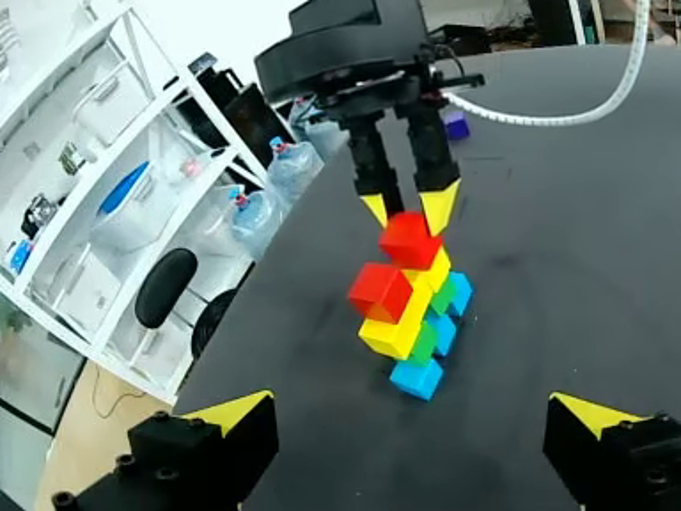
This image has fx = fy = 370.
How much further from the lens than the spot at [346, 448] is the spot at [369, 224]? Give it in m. approx. 0.180 m
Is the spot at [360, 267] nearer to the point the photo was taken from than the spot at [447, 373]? no
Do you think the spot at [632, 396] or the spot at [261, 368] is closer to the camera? the spot at [632, 396]
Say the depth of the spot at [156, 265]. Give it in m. approx. 1.220 m
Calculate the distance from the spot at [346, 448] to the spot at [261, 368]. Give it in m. approx. 0.159 m
